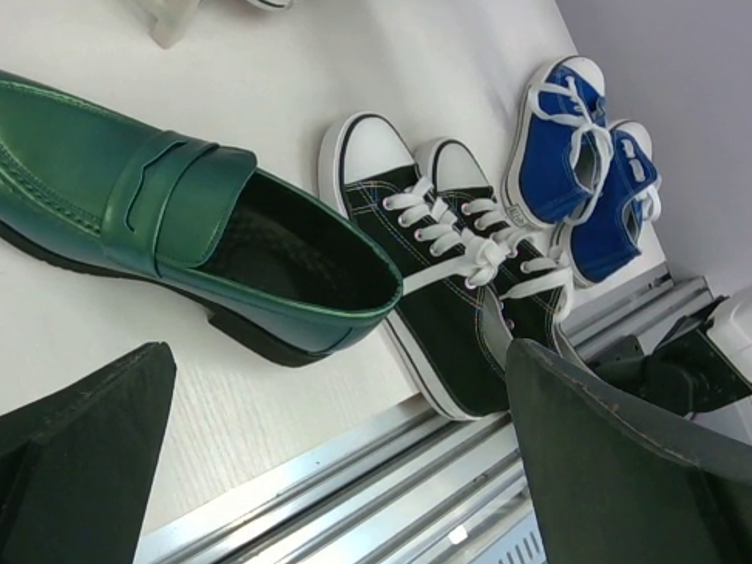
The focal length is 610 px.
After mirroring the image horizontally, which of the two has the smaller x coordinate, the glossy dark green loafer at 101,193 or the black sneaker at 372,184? the black sneaker
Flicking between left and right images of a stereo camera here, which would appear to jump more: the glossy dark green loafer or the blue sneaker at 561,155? the glossy dark green loafer
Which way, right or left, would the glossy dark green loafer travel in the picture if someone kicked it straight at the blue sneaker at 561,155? right
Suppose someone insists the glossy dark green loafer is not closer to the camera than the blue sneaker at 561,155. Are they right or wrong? wrong
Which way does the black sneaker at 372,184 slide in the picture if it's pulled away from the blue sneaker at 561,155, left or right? left
